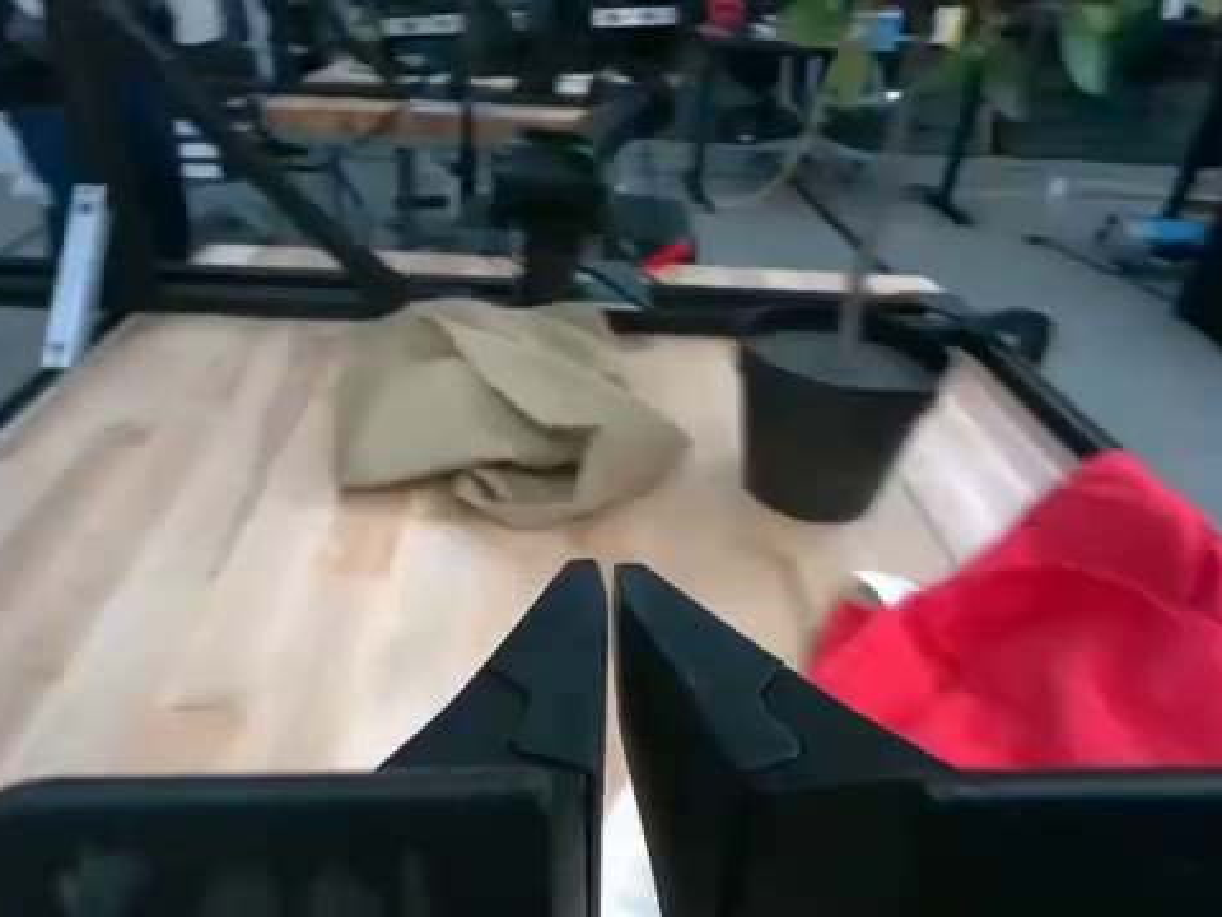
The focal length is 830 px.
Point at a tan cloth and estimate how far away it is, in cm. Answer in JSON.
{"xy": [487, 403], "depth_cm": 52.1}
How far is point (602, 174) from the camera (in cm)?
64.7
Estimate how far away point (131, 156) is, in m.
0.644
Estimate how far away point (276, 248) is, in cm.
85.0
